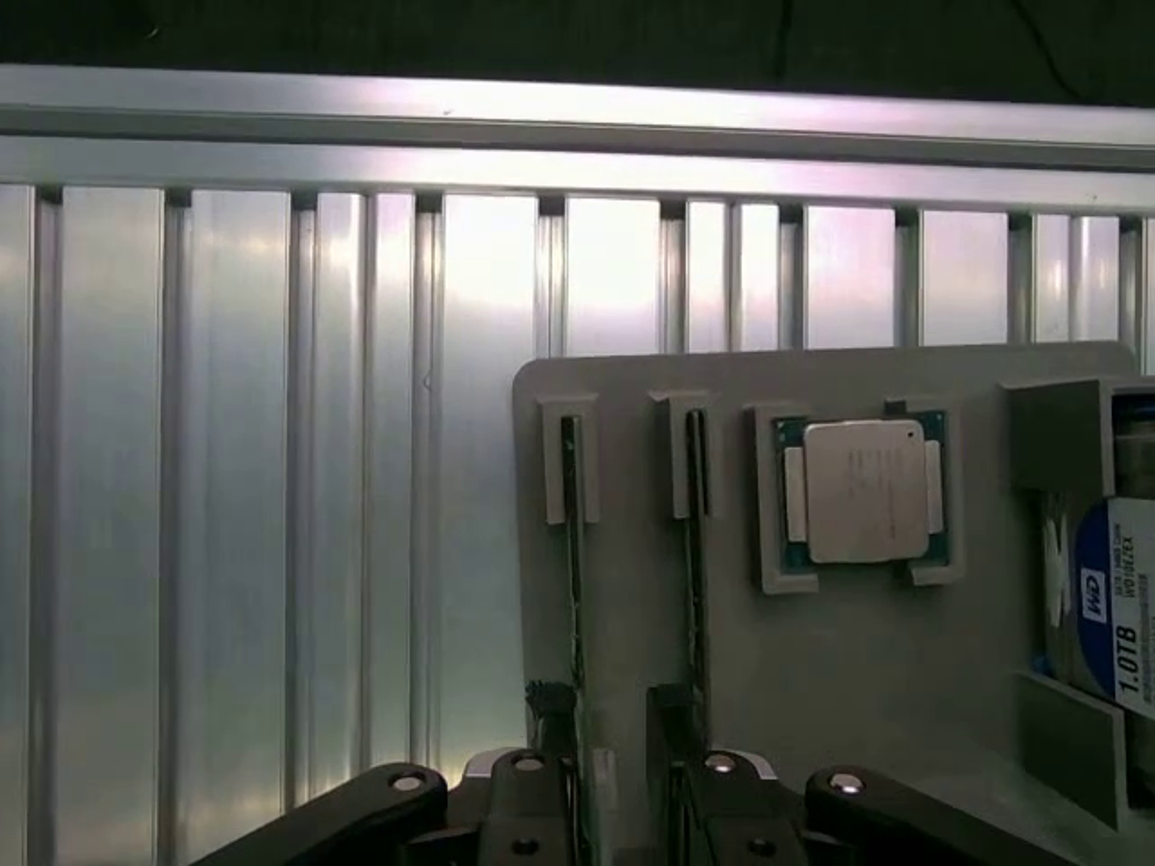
[request] From this photo, how wide is the square silver processor, in cm? Just the number.
[reply] 3.8
